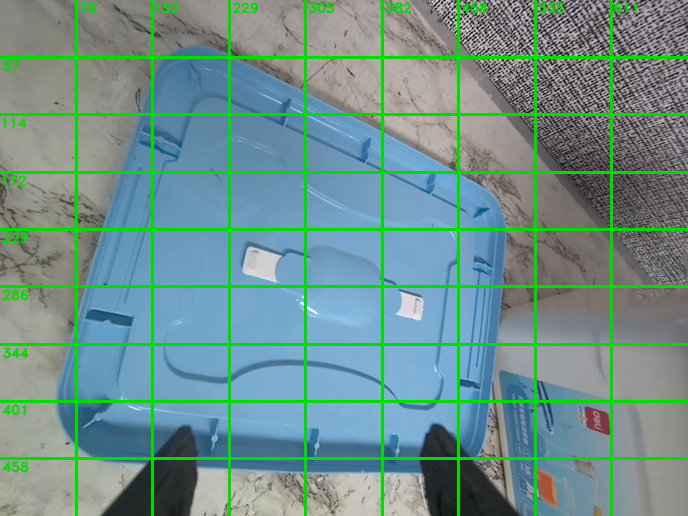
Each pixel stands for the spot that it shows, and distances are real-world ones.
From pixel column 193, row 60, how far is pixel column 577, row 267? Roughly 47.2 centimeters
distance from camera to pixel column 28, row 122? Roughly 17.9 centimeters
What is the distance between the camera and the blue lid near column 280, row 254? Roughly 25.1 centimeters
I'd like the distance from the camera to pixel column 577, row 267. Roughly 45.8 centimeters
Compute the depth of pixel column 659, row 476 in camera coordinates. Roughly 24.8 centimeters
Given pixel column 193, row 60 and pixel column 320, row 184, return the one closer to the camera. Pixel column 193, row 60
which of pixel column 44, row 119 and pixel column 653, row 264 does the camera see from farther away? Pixel column 653, row 264
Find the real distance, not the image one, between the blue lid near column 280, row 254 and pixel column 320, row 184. Roughly 6.2 centimeters
